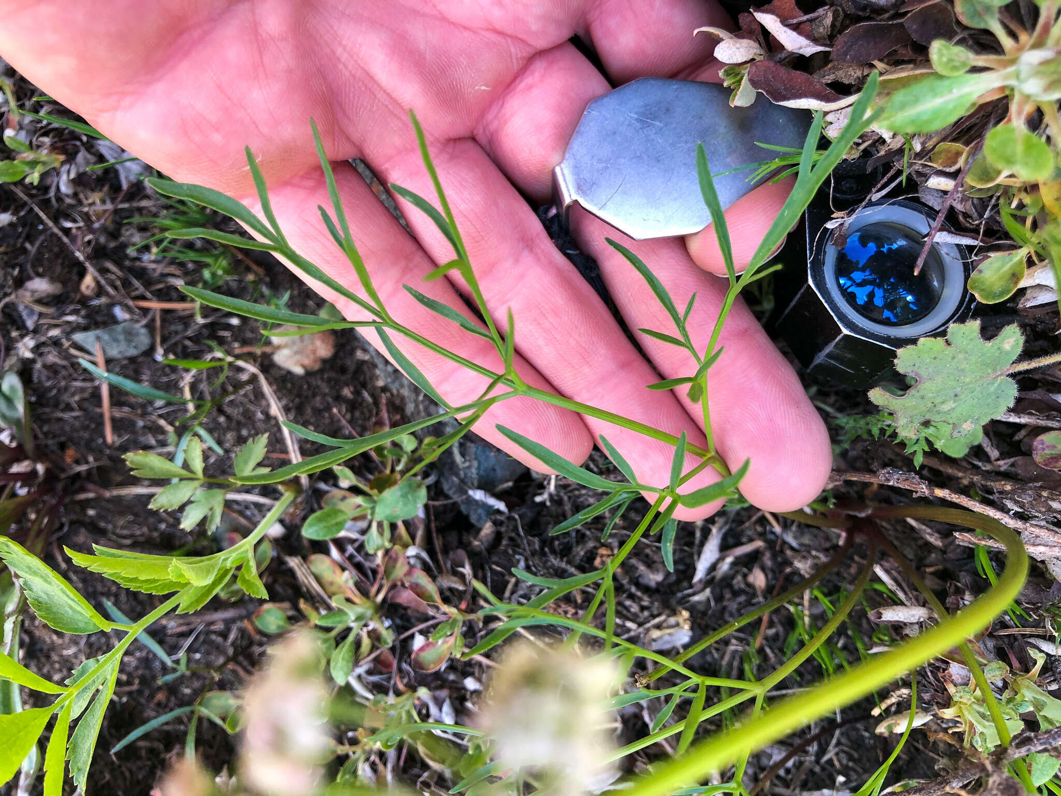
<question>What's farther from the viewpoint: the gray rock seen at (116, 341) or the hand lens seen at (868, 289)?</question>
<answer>gray rock</answer>
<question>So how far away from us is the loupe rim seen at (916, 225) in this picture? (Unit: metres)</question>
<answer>0.157</answer>
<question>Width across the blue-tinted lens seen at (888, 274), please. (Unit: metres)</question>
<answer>0.018</answer>
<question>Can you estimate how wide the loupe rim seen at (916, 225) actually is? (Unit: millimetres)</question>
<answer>26</answer>
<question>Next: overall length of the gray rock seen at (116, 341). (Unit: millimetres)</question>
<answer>17</answer>
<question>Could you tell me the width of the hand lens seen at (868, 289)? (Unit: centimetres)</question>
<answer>2.8</answer>
